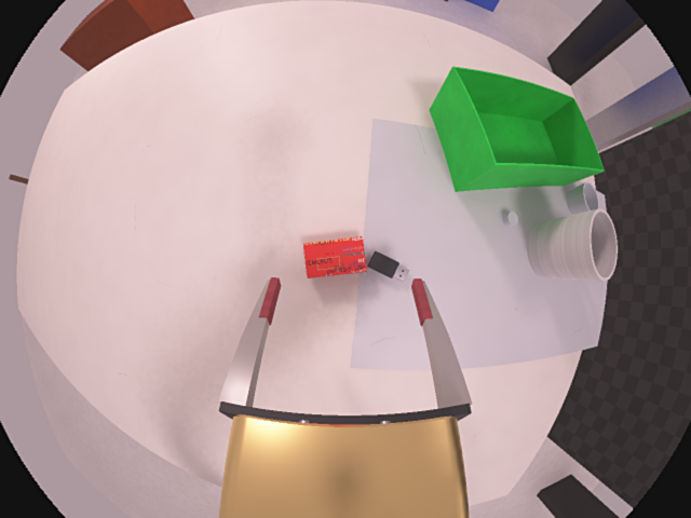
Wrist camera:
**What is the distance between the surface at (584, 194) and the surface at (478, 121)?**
Roughly 9.7 inches.

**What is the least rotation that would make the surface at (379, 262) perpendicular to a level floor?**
Roughly 90 degrees.

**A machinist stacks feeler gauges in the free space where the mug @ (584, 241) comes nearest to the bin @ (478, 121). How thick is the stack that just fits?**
Roughly 1.8 inches.

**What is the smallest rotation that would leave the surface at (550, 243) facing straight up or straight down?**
Roughly 90 degrees.

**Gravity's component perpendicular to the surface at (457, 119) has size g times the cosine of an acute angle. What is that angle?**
Roughly 90 degrees.

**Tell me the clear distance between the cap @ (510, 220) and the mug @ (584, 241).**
Roughly 1.2 inches.

